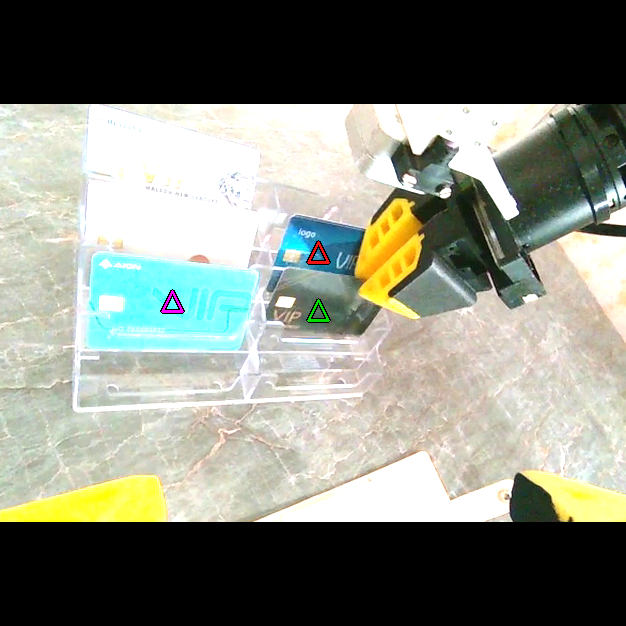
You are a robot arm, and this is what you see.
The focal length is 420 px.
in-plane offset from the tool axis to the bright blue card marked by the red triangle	0.011 m to the left, 0.004 m up
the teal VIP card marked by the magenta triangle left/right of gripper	Left
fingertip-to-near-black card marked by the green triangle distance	0.202 m
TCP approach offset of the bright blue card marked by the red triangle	0.200 m
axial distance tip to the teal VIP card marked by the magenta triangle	0.146 m
